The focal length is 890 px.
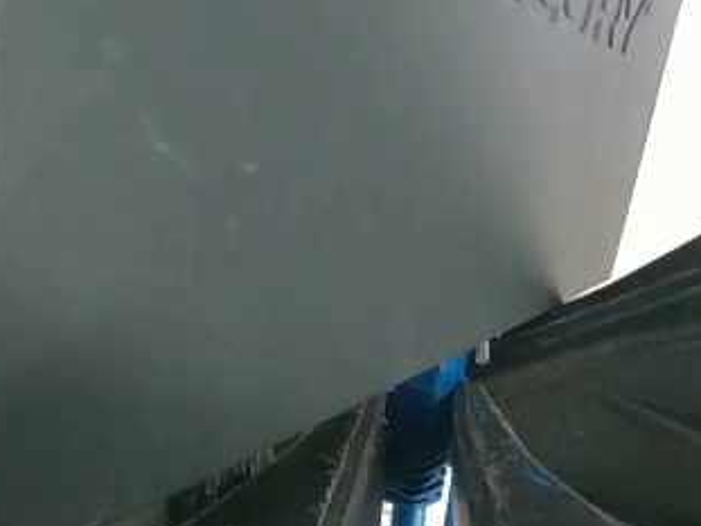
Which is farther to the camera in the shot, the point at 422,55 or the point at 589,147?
the point at 589,147

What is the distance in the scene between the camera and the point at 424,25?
3.38 inches

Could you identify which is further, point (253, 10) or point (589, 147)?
point (589, 147)

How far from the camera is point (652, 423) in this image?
142mm

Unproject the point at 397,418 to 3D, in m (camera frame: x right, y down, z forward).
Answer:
(0.008, 0.024, 0.138)

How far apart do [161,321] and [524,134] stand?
0.224ft

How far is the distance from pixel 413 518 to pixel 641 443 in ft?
0.139

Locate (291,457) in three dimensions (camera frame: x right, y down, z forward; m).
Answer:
(-0.007, 0.023, 0.106)

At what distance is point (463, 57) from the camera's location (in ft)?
0.311

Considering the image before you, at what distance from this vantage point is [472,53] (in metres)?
0.096

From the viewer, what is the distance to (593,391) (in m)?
0.143

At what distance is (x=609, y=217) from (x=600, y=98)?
0.122 ft

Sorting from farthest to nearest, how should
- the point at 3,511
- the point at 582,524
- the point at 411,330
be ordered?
the point at 411,330 → the point at 582,524 → the point at 3,511

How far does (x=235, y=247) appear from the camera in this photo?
0.070 m

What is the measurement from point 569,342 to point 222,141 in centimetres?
9.3

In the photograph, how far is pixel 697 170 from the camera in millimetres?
409

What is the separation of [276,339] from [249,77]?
2.5 centimetres

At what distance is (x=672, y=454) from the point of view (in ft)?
0.480

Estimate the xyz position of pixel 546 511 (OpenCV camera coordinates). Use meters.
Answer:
(0.020, 0.025, 0.087)

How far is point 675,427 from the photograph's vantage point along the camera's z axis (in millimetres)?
141

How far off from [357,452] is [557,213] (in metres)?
0.058

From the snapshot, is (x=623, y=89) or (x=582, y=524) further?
(x=623, y=89)

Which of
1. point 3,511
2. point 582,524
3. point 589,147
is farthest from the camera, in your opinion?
point 589,147
